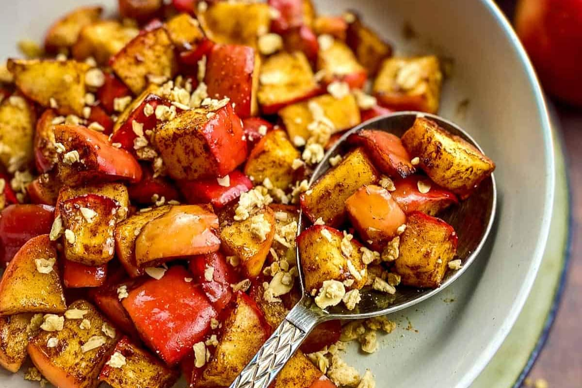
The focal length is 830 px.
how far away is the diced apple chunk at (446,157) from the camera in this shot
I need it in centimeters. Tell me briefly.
It's about 24.9 cm away.
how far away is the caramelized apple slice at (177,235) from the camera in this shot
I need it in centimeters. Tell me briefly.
It's about 23.9 cm away.
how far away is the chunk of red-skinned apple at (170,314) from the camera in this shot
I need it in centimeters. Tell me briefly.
It's about 24.3 cm away.
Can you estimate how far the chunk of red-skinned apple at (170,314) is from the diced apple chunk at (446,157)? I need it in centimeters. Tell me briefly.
The distance is about 9.4 cm.
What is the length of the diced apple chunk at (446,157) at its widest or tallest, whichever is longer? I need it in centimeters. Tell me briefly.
I make the diced apple chunk at (446,157) about 2.7 cm.
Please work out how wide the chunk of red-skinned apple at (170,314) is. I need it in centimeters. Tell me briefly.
About 2.4 cm, judging by the image.
